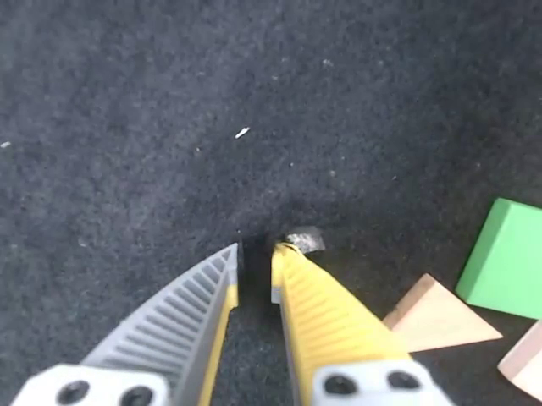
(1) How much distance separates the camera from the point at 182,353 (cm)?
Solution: ~8.1 centimetres.
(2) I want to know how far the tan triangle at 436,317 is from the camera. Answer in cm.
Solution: ~12.8 centimetres.
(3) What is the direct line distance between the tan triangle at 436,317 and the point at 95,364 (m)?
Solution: ~0.104 metres.
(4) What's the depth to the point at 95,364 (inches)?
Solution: ~3.1 inches.
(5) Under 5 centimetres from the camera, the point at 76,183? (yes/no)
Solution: No.
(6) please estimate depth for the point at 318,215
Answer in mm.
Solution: ~123 millimetres.
